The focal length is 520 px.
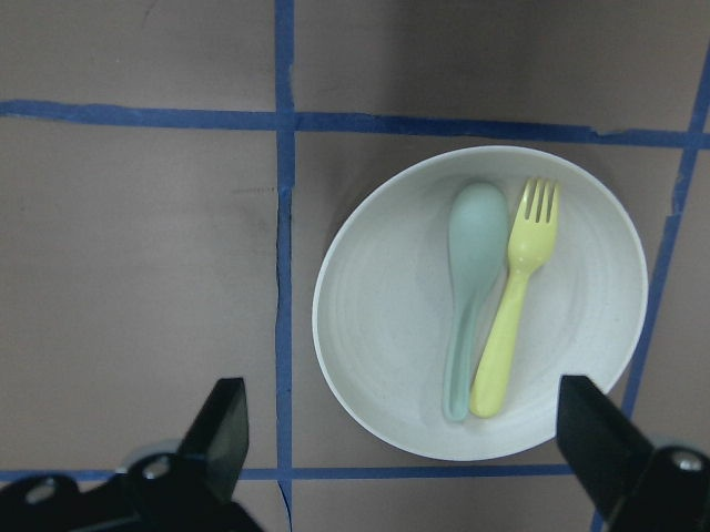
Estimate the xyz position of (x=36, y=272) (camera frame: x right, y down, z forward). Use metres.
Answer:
(-0.190, 0.005, 0.300)

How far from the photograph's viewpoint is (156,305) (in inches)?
12.31

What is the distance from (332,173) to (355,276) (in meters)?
0.064

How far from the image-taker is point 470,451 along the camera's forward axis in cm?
33.7

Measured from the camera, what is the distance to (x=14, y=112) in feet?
0.891

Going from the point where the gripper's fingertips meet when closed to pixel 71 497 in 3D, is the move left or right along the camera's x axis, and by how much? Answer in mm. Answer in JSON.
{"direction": "left", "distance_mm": 65}

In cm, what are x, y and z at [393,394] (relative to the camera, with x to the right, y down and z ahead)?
(1.9, 8.5, 33.9)

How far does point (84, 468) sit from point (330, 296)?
209 millimetres

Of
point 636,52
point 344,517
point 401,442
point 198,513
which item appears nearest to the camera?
point 198,513

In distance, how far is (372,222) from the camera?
0.984 ft

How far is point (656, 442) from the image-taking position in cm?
37.8

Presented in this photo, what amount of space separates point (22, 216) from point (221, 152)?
11.8 centimetres

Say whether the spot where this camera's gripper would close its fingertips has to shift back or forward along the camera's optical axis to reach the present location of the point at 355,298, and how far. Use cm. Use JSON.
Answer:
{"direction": "forward", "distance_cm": 16.1}

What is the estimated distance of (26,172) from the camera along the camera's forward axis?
28.2cm

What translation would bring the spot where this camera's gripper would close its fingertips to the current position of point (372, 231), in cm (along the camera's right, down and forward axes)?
(-0.7, -5.8, 14.6)

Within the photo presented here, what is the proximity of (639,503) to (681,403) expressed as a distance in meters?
0.344

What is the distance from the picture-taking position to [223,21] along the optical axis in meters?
0.266

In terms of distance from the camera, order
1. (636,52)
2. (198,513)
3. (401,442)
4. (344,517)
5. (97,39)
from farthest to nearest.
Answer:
1. (344,517)
2. (401,442)
3. (636,52)
4. (97,39)
5. (198,513)

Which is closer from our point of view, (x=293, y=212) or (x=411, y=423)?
(x=293, y=212)

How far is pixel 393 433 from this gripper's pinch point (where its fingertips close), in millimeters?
182

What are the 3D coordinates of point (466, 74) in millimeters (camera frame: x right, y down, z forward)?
(56, -104, 284)

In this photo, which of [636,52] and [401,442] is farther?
[401,442]

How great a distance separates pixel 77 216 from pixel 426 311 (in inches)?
8.37

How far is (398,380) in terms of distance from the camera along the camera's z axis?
1.119 feet

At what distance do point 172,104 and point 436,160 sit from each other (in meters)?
0.144

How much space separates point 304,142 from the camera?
0.289 metres

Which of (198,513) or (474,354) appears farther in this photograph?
(474,354)
